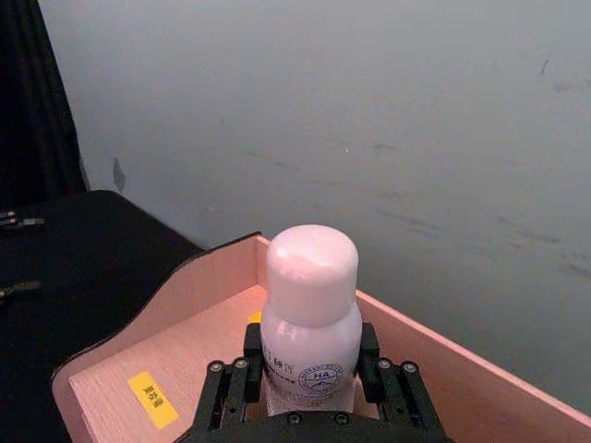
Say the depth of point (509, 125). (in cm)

24 cm

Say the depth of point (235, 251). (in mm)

328 mm

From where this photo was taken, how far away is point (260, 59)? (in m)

0.38 m

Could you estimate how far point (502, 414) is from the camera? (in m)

0.20 m

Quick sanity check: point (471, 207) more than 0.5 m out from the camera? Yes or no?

No

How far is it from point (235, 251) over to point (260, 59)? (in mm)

204 mm

